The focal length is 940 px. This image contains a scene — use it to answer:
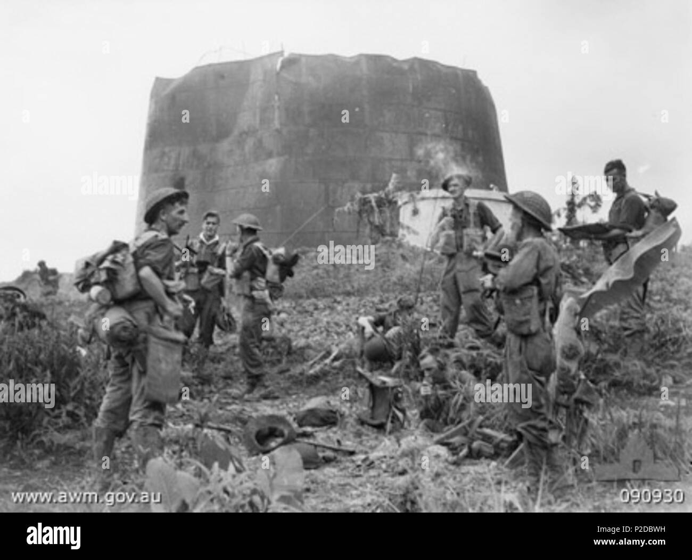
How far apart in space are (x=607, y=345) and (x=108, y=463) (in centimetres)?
465

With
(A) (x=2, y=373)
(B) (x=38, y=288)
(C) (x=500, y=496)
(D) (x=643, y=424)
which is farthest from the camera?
(B) (x=38, y=288)

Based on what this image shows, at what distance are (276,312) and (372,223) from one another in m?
3.45

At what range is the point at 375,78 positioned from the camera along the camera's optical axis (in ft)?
51.1

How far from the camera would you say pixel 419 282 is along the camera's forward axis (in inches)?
403

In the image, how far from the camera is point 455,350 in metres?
8.27

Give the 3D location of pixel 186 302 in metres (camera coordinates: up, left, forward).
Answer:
(-0.23, 1.63, 9.57)

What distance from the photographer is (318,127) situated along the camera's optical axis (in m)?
15.4

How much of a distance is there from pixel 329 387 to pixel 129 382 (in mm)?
3297

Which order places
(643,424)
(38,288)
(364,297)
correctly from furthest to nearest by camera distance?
(38,288) > (364,297) > (643,424)

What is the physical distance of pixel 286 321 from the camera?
11.0 m

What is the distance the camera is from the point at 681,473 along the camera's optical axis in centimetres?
559

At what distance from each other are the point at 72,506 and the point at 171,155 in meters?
11.8

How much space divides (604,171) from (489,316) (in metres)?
1.71

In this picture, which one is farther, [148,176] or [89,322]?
[148,176]

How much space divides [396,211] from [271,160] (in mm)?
2537

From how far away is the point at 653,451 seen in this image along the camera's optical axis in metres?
5.66

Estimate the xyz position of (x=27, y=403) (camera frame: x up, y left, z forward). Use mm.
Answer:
(-898, 2326, 6855)

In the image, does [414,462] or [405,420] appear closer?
[414,462]

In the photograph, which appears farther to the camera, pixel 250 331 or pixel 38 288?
pixel 38 288

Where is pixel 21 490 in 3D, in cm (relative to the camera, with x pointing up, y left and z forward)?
(-131, 203, 586)

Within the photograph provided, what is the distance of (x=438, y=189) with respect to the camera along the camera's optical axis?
1421 centimetres

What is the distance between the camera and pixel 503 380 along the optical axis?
611 cm
